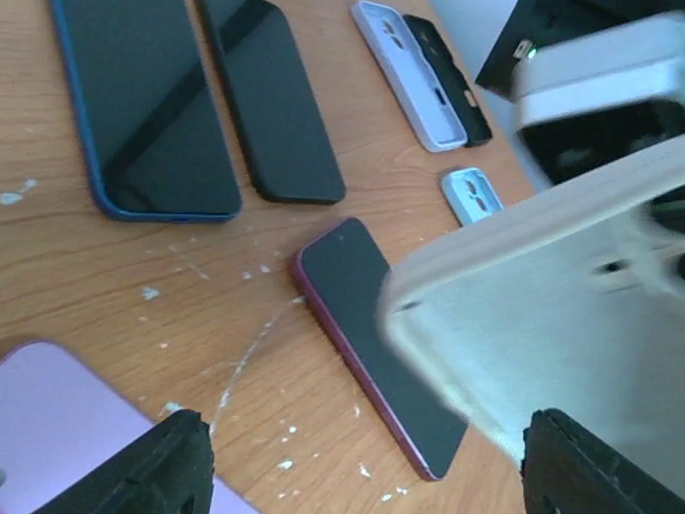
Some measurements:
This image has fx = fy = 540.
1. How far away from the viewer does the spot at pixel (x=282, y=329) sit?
I'd estimate 26.2 cm.
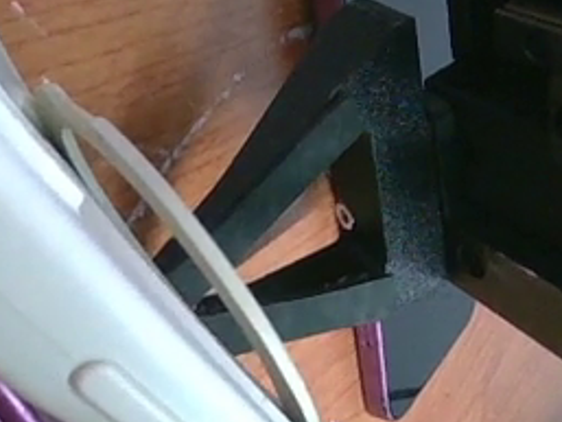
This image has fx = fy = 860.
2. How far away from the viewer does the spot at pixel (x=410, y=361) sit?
I'd estimate 26.3 cm.
